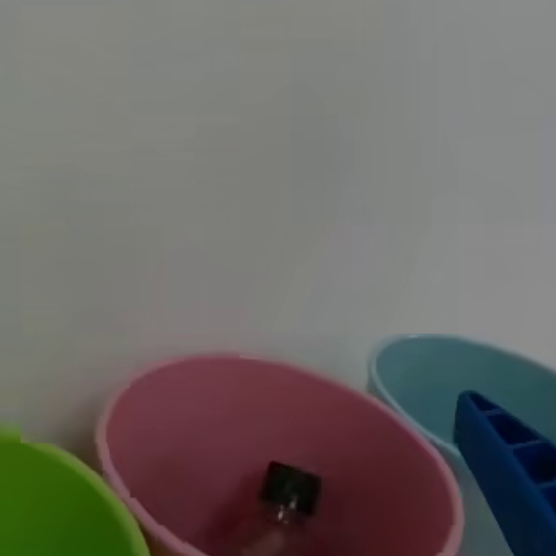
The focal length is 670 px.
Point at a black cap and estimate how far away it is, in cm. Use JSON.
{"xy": [307, 503], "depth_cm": 34.5}
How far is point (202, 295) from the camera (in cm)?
37.3
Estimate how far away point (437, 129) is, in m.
0.446
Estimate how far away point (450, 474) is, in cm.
30.6
